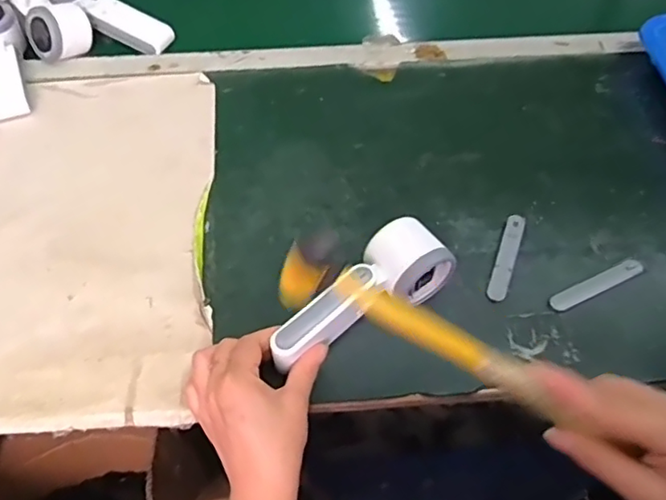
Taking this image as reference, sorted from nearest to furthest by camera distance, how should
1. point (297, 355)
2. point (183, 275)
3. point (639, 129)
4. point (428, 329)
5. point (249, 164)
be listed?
point (428, 329) < point (297, 355) < point (183, 275) < point (249, 164) < point (639, 129)

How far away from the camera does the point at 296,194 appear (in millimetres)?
564

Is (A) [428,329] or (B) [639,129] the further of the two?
(B) [639,129]

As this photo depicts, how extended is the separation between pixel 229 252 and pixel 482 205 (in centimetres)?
24.6

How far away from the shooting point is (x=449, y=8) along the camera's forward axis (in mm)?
1138

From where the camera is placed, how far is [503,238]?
0.545 metres

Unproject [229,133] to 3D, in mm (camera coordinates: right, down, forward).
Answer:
(-110, -123, 607)

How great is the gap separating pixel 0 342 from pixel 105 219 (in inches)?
5.52

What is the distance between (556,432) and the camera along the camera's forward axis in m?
0.355

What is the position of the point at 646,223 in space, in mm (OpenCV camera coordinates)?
(289, -24, 572)

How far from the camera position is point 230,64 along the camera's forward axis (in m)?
0.669

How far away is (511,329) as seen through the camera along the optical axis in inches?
19.26

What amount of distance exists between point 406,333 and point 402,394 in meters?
0.117

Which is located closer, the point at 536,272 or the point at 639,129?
the point at 536,272

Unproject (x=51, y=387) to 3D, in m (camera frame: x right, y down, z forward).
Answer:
(-0.221, 0.107, 0.431)

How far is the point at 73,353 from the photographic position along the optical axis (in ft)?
1.474

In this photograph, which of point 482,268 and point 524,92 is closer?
point 482,268

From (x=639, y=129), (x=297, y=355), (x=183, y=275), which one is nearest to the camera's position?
(x=297, y=355)

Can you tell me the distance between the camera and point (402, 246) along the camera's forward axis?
483 mm

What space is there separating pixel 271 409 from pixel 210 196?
0.242 m

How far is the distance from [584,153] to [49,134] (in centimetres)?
55.6

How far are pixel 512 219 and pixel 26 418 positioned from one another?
17.62 inches

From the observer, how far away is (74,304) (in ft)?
1.557
